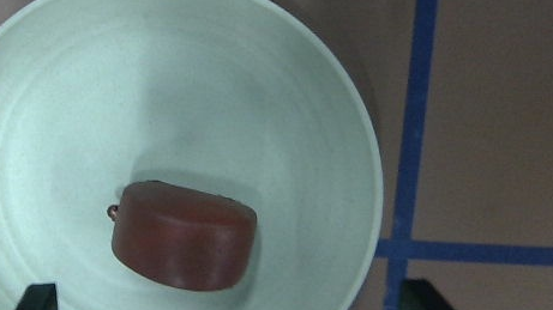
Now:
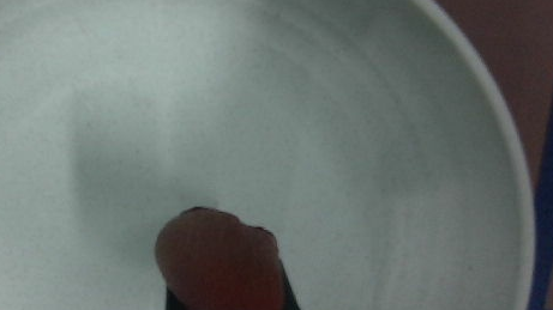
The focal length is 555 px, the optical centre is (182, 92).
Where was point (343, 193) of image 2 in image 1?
[276, 154]
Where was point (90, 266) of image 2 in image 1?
[117, 196]
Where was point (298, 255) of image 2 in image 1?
[248, 194]
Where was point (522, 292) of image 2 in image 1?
[377, 212]
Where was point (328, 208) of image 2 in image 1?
[267, 164]
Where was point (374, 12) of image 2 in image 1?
[288, 42]
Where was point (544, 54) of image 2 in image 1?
[400, 71]
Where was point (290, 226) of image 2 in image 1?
[243, 174]
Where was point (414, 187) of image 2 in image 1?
[319, 150]
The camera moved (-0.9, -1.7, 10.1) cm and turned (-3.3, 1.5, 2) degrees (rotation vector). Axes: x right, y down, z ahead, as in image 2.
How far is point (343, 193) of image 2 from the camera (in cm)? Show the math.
In image 1: (276, 154)
Lens distortion: small
Without the rotation = (276, 154) rotated by (3.3, -1.5, -2) degrees = (262, 119)
Parallax in x = 262 - 343 = -81 px
Pixels from centre = 262 - 182 = 80 px
Depth = (focal length * move right - pixels from centre * move ahead) / parallax = (555 * (-0.9) - 80 * 10.1) / (-81) = (-499.5 - 808) / (-81) = -1307.5 / (-81) = 16.1 cm
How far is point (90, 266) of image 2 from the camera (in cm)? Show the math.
In image 1: (117, 196)
Lens distortion: small
Without the rotation = (117, 196) rotated by (3.3, -1.5, -2) degrees = (106, 166)
Parallax in y = 166 - 266 = -100 px
Pixels from centre = 166 - 92 = 74 px
Depth = (focal length * move down - pixels from centre * move ahead) / parallax = (555 * (-1.7) - 74 * 10.1) / (-100) = (-943.5 - 747.4) / (-100) = -1690.9 / (-100) = 16.9 cm
